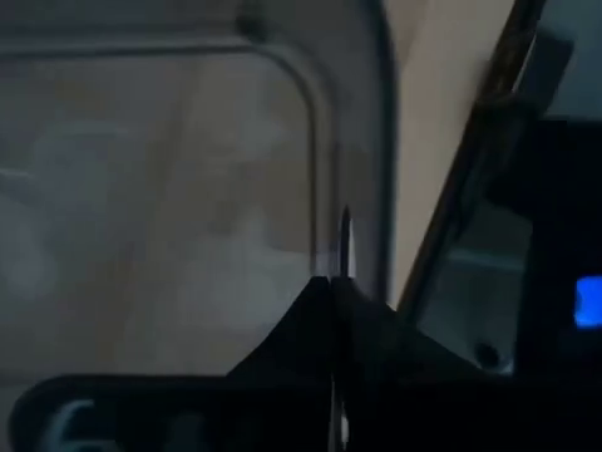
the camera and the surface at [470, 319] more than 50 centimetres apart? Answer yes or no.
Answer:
no
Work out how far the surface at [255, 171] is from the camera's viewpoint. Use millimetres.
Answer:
around 301 millimetres
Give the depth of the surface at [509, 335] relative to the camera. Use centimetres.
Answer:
around 32.2 centimetres
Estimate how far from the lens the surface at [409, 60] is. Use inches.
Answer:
around 11.2 inches
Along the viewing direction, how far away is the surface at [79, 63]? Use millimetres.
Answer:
around 287 millimetres
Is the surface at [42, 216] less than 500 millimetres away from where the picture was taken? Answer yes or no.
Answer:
yes
